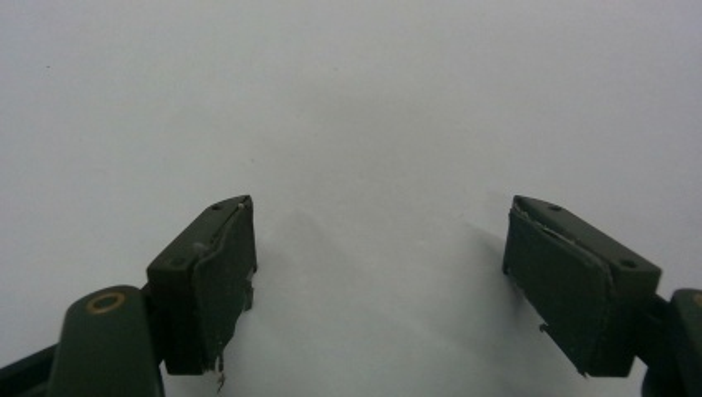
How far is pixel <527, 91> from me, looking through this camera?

6.0 inches.

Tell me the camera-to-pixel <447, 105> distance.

5.8 inches.

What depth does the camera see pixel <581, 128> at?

5.7 inches.

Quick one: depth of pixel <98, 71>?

5.9 inches.

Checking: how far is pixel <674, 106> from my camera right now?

6.0 inches.

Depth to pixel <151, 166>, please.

5.1 inches.

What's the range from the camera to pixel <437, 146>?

5.4 inches.

